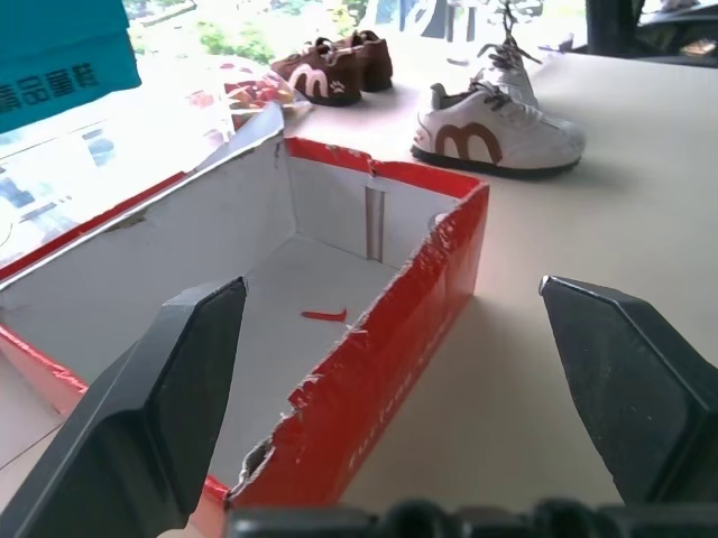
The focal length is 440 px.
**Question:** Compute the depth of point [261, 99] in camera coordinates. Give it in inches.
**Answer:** 20.9 in

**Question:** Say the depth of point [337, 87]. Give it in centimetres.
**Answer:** 56.1 cm

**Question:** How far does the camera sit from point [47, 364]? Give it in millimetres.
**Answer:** 169 mm

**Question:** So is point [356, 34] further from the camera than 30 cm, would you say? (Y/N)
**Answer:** Y

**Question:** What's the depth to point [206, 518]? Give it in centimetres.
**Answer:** 15.4 cm

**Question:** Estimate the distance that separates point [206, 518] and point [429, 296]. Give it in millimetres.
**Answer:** 129 mm

